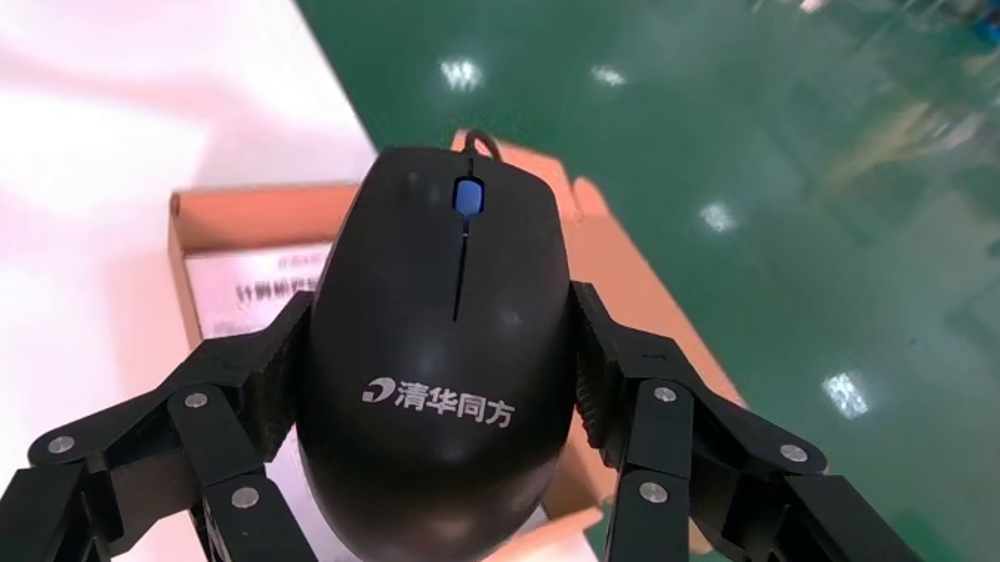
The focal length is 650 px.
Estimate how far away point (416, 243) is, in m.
0.137
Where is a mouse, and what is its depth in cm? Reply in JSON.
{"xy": [451, 357], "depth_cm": 12.6}
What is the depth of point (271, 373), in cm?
12.8
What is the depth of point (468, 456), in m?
0.122
